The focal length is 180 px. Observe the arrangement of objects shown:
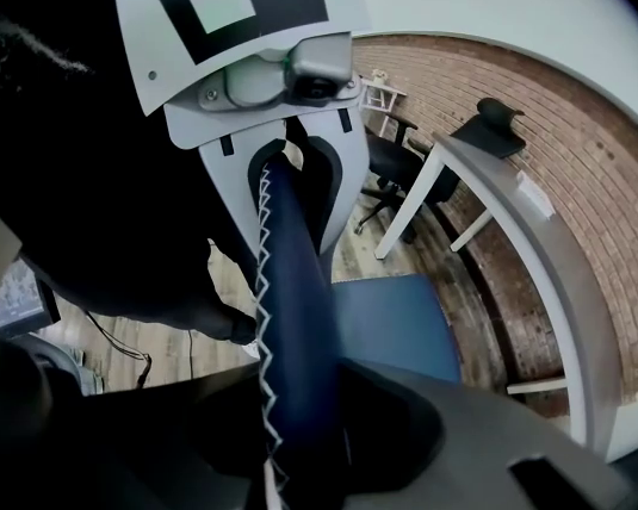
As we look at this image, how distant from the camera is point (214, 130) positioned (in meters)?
0.074

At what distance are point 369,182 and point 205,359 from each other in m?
1.617

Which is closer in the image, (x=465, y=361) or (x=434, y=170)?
(x=434, y=170)

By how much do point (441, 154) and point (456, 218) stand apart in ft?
3.162

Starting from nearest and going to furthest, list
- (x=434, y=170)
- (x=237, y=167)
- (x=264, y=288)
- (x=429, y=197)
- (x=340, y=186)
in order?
(x=264, y=288) < (x=237, y=167) < (x=340, y=186) < (x=434, y=170) < (x=429, y=197)

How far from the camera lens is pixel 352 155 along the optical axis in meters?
0.104

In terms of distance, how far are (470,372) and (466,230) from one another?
0.930 meters

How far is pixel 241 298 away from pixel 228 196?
86.8 cm

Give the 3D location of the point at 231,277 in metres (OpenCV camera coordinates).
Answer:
(-0.475, 0.116, 0.911)

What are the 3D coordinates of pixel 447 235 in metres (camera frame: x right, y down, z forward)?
(1.067, -0.179, 1.306)

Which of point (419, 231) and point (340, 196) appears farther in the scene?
point (419, 231)

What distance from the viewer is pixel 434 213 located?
4.672ft

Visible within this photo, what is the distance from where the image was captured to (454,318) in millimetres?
902

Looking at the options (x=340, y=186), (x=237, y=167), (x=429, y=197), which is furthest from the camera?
(x=429, y=197)

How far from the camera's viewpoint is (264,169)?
96mm

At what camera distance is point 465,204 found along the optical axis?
1.117 m

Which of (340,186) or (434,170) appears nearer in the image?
(340,186)

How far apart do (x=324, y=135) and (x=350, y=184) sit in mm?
35

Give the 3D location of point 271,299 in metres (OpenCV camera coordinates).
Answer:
(-0.019, 0.017, 0.066)

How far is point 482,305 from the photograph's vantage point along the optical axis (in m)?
0.971

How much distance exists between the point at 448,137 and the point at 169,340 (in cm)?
146.5

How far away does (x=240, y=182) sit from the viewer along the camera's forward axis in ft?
0.313

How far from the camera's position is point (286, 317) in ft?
0.211
